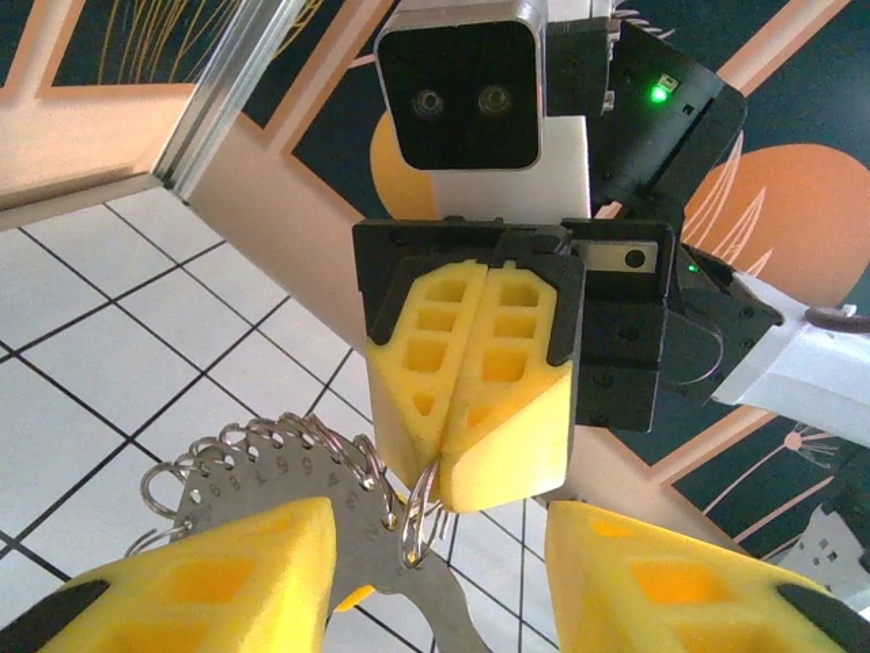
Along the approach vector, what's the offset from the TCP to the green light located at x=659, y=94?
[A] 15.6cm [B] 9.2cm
[A]
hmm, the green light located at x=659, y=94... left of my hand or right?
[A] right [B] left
[A]
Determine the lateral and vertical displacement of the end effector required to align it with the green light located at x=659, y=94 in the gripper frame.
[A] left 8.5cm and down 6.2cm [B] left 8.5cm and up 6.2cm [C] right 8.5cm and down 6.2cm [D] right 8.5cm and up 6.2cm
[D]
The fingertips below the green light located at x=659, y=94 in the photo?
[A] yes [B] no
[A]
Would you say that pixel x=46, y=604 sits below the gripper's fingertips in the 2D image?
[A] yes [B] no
[A]
